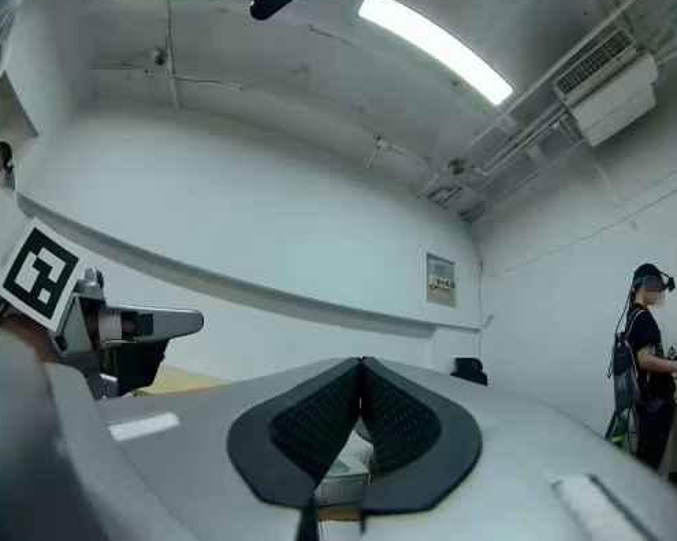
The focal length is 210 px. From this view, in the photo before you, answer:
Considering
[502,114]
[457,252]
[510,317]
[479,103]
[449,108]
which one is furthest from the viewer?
[457,252]

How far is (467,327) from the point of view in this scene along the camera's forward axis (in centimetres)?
193.4

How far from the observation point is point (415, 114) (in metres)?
1.636

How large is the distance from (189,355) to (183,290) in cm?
48.1

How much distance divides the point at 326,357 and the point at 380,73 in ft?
8.252

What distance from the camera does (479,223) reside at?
7.814 feet

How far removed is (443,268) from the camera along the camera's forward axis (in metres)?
2.127

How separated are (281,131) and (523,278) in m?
3.039

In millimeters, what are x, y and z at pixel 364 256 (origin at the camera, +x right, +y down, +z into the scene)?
(230, -128, 1809)

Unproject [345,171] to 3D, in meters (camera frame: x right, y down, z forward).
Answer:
(0.058, -1.060, 2.056)

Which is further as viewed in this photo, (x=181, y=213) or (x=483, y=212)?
(x=483, y=212)

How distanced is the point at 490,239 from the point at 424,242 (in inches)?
39.03

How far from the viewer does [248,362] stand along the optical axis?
4.617 feet

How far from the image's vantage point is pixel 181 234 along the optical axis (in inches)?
54.13

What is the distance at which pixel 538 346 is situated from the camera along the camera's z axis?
1.367m

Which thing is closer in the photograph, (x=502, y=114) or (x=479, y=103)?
(x=502, y=114)

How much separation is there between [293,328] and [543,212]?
272.8 cm

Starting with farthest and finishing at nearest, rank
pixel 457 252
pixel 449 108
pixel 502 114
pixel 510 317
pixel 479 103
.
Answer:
pixel 457 252 → pixel 510 317 → pixel 449 108 → pixel 479 103 → pixel 502 114

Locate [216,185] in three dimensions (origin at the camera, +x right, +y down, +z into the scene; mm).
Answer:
(-1055, -710, 1568)

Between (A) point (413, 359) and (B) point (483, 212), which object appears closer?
(A) point (413, 359)

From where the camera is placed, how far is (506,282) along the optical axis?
1871 millimetres

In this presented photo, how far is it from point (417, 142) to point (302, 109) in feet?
4.139

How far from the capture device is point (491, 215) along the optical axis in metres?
2.192
